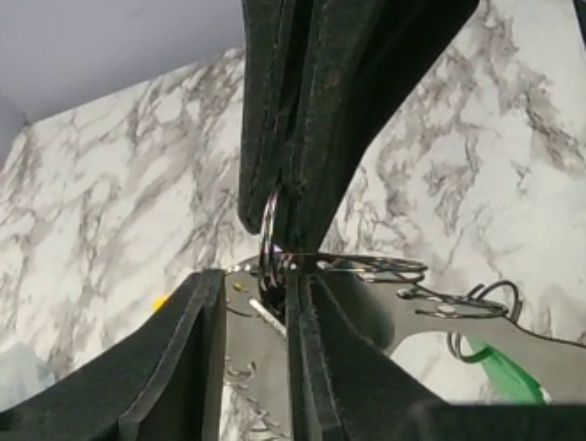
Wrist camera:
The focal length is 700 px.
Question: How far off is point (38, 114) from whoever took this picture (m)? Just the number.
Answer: 0.959

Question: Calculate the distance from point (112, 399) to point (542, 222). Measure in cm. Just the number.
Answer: 42.5

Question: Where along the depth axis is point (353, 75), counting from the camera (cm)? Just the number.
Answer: 13.3

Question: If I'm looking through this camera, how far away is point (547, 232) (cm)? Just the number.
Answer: 45.6

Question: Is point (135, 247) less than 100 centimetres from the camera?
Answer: Yep

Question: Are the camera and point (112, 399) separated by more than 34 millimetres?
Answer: Yep

